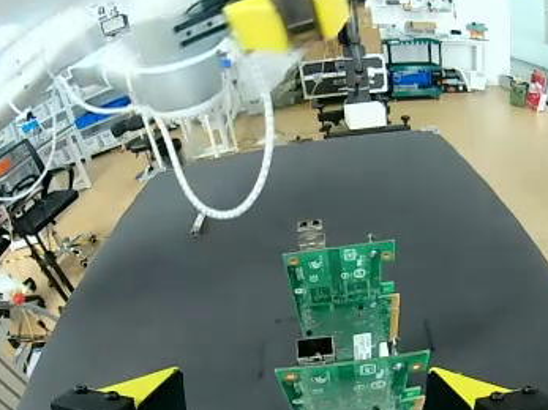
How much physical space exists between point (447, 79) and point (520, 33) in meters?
1.426

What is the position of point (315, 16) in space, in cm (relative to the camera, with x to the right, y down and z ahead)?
(1.4, -7.6, 11.8)

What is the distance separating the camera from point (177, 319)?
36.7cm

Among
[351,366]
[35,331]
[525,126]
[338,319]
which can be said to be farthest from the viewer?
[525,126]

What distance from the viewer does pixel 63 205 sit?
1.731m

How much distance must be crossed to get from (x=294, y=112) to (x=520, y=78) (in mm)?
2980

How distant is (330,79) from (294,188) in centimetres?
199.8

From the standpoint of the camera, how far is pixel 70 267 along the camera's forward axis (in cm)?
204.7

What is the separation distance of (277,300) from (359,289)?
0.177 m

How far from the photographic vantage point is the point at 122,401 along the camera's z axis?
67 millimetres

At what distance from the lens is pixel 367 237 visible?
0.417 metres

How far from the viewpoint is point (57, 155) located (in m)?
4.067

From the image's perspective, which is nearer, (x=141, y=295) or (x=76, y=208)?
(x=141, y=295)

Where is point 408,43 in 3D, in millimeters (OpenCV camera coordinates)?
(1405, -1874, 3213)

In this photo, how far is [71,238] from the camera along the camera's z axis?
240.0 centimetres

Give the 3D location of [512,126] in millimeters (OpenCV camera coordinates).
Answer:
(2126, -819, 2443)

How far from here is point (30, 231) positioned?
150.2 centimetres

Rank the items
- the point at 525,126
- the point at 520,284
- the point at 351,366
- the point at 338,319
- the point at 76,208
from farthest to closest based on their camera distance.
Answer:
the point at 76,208, the point at 525,126, the point at 520,284, the point at 338,319, the point at 351,366

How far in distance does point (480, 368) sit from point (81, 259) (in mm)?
2363

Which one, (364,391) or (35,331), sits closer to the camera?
(364,391)

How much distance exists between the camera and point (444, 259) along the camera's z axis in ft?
1.138

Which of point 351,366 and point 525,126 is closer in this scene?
point 351,366

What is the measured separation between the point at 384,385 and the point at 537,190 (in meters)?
2.139
